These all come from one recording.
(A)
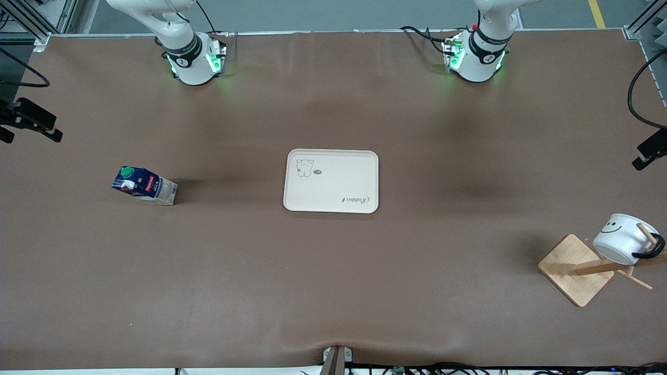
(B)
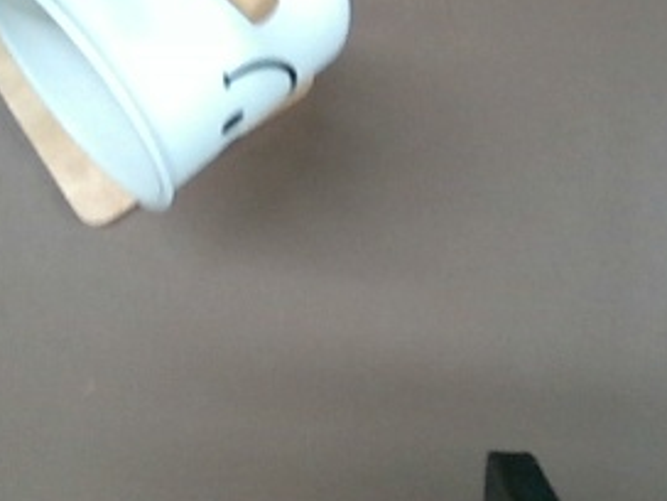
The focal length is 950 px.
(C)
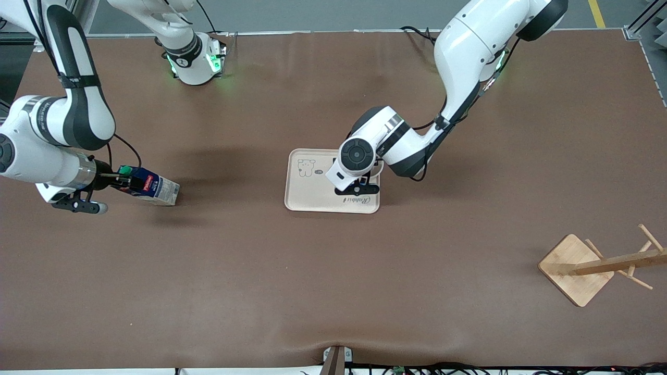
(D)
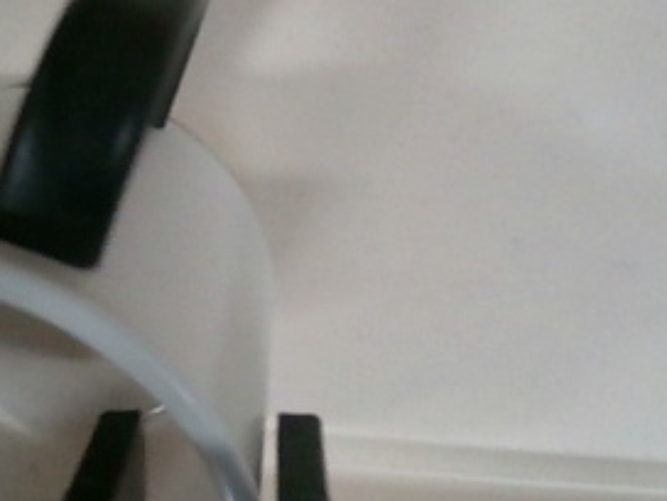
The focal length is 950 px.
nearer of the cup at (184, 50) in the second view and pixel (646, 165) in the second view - the cup at (184, 50) in the second view
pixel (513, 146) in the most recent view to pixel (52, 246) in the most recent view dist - 0.10 meters
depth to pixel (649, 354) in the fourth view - 0.22 meters
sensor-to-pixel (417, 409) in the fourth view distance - 0.23 meters
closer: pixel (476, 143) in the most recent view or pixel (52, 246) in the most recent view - pixel (52, 246) in the most recent view
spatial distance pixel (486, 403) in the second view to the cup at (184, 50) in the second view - 0.37 meters
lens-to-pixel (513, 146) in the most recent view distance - 0.19 meters
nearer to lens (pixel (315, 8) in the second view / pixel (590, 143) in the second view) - pixel (315, 8) in the second view
